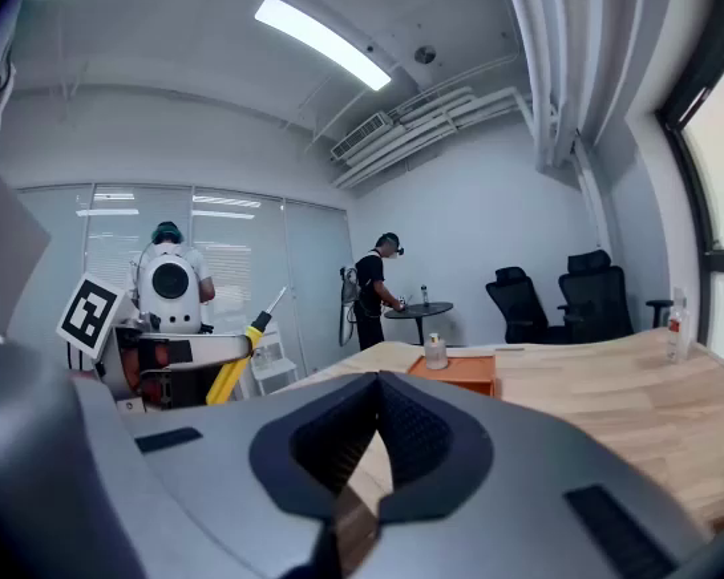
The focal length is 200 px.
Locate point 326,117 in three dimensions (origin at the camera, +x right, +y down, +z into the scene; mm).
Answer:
(-535, -2336, 2181)

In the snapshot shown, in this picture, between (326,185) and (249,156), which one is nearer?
(249,156)

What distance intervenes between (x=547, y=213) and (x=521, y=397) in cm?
208.3

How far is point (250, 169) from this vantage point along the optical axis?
203.6cm

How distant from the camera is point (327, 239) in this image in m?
2.778

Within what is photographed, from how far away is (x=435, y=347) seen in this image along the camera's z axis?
1.817ft

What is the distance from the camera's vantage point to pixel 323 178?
2742mm

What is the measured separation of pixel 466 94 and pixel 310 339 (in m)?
3.363

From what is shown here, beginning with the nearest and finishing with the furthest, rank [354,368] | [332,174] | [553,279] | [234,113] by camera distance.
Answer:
[354,368]
[553,279]
[234,113]
[332,174]

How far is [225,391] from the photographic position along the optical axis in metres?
0.168

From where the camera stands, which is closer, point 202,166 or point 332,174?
point 202,166

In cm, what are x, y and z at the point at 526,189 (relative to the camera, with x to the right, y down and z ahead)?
(171.7, -103.0, 154.9)

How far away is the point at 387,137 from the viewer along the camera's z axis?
2001mm

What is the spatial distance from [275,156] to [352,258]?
1.831 m

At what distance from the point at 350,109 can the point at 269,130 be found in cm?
113.9

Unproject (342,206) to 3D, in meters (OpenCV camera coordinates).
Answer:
(-0.323, -1.290, 2.962)

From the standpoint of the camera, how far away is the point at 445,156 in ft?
6.860

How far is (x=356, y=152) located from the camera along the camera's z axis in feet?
7.583

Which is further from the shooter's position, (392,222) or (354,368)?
(392,222)

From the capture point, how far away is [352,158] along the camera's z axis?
2373mm

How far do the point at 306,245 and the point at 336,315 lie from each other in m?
1.048

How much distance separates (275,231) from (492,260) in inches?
100.08

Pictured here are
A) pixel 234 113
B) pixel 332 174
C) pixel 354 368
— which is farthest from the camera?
pixel 332 174
